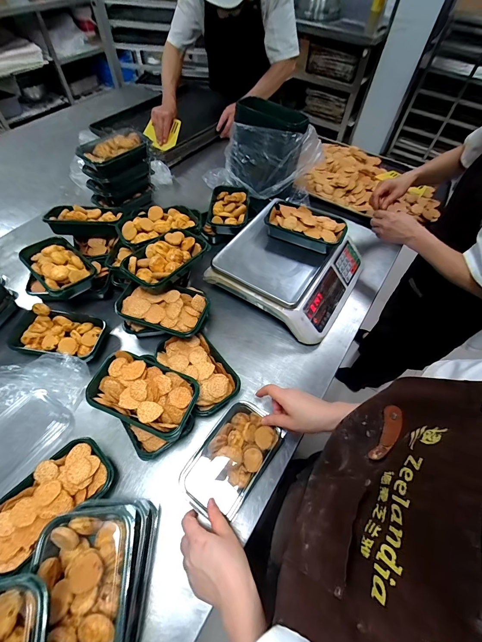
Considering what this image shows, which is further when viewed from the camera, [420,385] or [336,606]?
[420,385]

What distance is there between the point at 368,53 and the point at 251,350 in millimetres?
2619

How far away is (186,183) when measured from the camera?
1.049 metres

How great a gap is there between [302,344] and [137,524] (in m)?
0.459

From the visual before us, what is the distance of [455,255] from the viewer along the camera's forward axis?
0.606 m

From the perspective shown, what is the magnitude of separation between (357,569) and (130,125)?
155.5cm

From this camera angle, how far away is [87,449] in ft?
1.635

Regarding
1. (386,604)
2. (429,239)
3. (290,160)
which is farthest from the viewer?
(290,160)

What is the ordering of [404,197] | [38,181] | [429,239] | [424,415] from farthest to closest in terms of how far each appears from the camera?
1. [38,181]
2. [404,197]
3. [429,239]
4. [424,415]

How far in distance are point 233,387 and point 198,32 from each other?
4.518ft

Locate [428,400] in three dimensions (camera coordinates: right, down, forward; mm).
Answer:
(189, 81, 287)

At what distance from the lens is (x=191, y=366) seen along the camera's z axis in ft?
1.890

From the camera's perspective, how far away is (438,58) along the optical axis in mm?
1522

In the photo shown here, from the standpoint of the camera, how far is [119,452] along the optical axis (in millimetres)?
538

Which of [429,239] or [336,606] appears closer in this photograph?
[336,606]

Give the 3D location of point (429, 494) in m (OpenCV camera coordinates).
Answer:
(0.142, 0.131, 0.215)

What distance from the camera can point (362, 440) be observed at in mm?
341

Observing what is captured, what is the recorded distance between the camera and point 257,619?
32.1 cm

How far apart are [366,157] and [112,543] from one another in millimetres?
1317

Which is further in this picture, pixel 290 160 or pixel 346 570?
pixel 290 160

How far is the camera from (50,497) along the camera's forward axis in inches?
17.74

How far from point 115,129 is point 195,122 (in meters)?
0.455

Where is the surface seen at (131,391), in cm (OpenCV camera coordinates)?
(-19.2, 12.4, 50.0)
